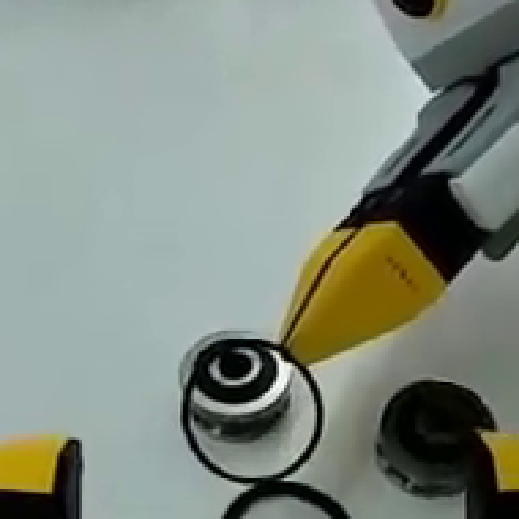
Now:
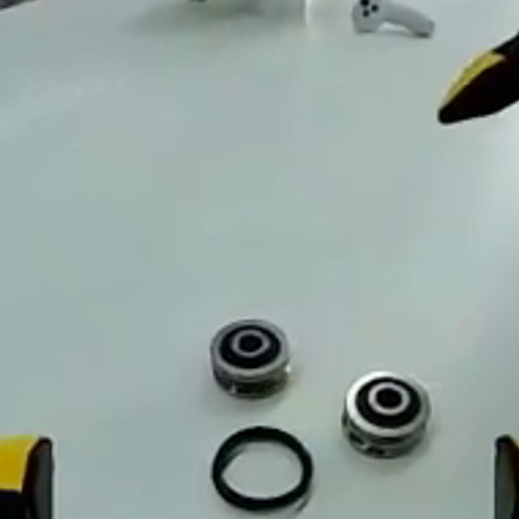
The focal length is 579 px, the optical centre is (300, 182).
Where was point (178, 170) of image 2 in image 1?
[99, 142]
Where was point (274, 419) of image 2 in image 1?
[285, 467]
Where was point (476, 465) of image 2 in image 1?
out of view
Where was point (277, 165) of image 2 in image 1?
[218, 126]
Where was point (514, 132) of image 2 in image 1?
hidden
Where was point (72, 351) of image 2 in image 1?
out of view
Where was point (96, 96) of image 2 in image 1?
out of view
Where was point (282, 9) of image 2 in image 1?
out of view
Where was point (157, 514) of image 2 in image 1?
out of view
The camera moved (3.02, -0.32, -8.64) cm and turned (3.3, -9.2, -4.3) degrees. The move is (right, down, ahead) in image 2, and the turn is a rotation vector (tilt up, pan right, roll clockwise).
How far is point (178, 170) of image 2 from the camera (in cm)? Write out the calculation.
In image 1: (99, 142)
Lens distortion: too large to triangulate
Depth by eye ≈ 49.3 cm
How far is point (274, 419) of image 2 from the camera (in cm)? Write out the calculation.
In image 1: (285, 467)
Lens distortion: too large to triangulate
Depth by eye ≈ 27.3 cm
